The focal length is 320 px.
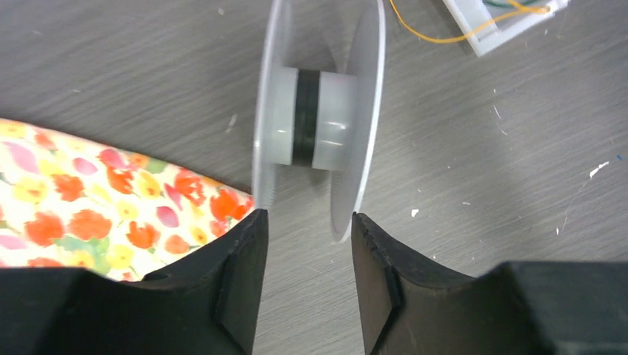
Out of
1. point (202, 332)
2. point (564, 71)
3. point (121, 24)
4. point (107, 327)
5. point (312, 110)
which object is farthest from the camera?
point (564, 71)

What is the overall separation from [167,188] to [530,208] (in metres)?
0.437

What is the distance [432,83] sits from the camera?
1.218 feet

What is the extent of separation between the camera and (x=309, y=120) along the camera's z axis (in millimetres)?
232

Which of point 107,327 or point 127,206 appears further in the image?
point 127,206

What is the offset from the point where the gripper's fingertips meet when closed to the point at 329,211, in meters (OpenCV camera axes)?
(0.021, 0.021, 0.236)

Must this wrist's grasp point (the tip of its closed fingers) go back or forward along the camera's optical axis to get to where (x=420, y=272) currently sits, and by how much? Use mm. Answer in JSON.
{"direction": "back", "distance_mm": 72}

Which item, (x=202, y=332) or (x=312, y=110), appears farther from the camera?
(x=312, y=110)

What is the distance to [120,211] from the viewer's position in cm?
36.4

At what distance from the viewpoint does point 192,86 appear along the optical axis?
1.187 ft

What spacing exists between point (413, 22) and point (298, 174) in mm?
217

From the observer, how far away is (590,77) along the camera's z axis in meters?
0.377

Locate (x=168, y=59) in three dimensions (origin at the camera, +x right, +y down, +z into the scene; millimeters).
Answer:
(-163, -135, 357)

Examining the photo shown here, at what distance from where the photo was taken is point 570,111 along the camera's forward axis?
381 millimetres

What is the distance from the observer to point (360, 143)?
204 mm

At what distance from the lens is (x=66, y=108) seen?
359mm

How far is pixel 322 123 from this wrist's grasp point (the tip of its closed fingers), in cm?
10.3

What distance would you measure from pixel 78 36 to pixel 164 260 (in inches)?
10.56

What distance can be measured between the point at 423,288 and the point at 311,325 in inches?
15.12

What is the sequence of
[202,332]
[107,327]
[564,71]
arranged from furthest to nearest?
[564,71]
[202,332]
[107,327]

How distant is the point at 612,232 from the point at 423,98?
0.981ft

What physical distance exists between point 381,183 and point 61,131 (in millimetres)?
376

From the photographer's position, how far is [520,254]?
0.401 metres

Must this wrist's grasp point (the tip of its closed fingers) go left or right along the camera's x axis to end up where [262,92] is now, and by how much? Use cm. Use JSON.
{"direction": "left", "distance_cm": 2.5}

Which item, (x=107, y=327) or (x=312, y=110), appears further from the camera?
(x=312, y=110)

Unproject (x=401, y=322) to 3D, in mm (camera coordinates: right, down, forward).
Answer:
(18, 30, 67)

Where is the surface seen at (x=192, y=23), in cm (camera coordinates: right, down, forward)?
(-13.5, -17.4, 35.3)
